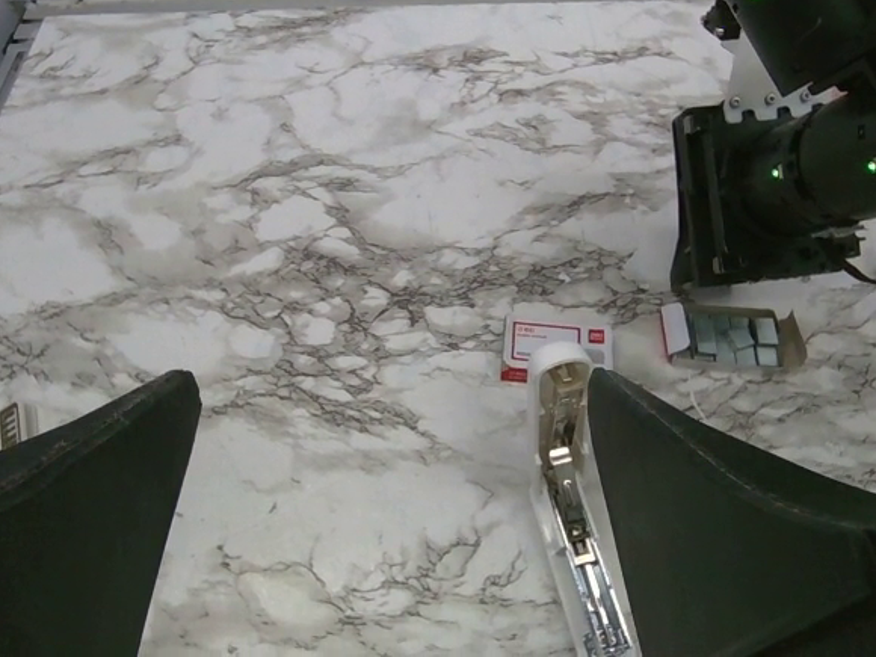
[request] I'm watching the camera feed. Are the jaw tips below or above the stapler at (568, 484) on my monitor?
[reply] above
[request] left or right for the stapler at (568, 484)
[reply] right
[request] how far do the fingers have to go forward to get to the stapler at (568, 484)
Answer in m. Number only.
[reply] 0.065
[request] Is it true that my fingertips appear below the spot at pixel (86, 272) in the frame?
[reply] yes
